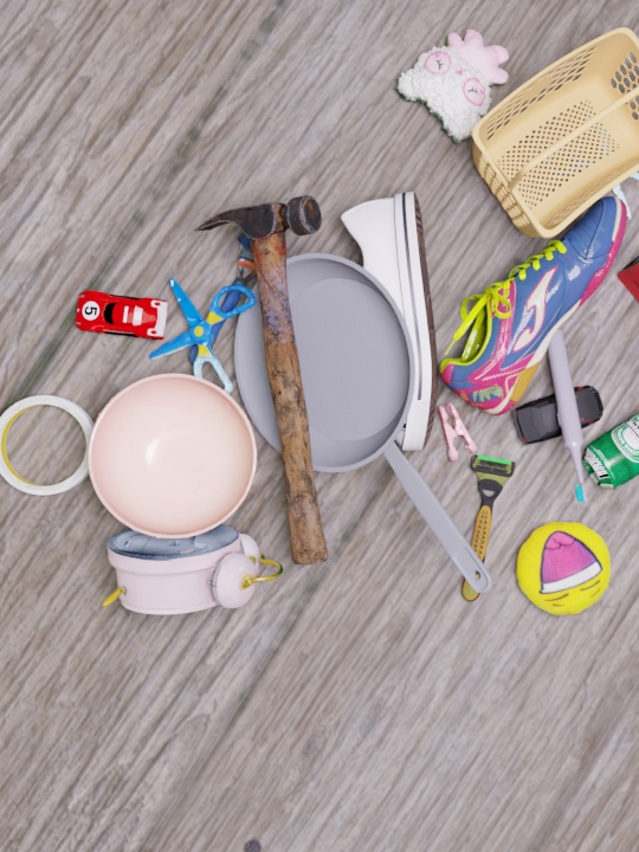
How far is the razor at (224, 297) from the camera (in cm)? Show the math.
Edge pixels: (246, 236), (194, 362)
Real size across the view ≈ 13.1 cm
Apparent size = √((246 − 194)² + (362 − 236)²) = 136 px
Focal length ≈ 1090 px
Distance from the camera = focal length × real size / apparent size = 1090 × 13.1 / 136 = 105.0 cm
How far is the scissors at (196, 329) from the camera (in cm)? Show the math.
Edge pixels: (250, 288), (223, 389)
Real size across the view ≈ 9.9 cm
Apparent size = √((250 − 223)² + (389 − 288)²) = 105 px
Distance from the camera = focal length × real size / apparent size = 1090 × 9.9 / 105 = 102.8 cm
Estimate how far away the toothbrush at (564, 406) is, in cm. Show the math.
Edge pixels: (553, 330), (583, 501)
Real size across the view ≈ 16.7 cm
Apparent size = √((583 − 553)² + (501 − 330)²) = 174 px
Distance from the camera = focal length × real size / apparent size = 1090 × 16.7 / 174 = 104.6 cm
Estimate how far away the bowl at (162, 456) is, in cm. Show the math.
Edge pixels: (88, 453), (257, 453)
Real size across the view ≈ 15.7 cm
Apparent size = 257 − 88 = 169 px
Distance from the camera = focal length × real size / apparent size = 1090 × 15.7 / 169 = 101.3 cm
